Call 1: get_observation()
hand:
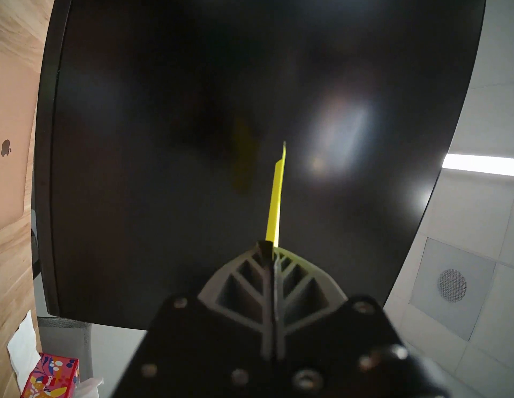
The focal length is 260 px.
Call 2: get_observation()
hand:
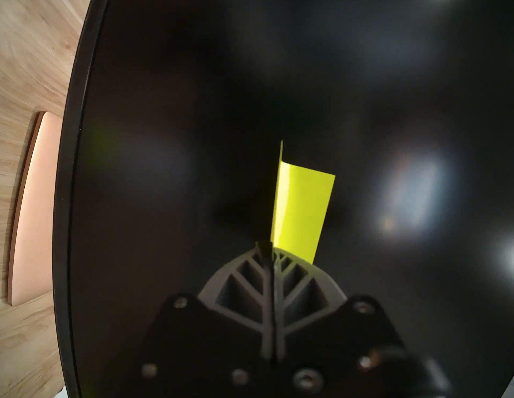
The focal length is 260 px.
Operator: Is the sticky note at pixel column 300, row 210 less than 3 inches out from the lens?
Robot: No.
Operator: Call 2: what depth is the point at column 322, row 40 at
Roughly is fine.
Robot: 5 inches.
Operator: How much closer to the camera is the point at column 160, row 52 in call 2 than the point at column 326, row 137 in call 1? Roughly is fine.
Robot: 3 inches.
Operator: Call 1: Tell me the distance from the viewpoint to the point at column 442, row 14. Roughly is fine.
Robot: 7 inches.
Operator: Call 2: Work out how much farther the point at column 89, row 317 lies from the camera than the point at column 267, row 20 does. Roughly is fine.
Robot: 1 inch.
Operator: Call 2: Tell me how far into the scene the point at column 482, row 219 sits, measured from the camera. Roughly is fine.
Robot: 6 inches.
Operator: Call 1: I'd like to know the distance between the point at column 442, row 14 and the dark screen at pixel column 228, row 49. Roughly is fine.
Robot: 8 inches.
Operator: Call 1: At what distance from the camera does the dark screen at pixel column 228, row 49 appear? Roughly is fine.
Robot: 7 inches.
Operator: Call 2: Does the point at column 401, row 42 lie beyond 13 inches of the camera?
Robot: No.
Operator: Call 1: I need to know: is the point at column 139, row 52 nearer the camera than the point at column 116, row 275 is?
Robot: Yes.
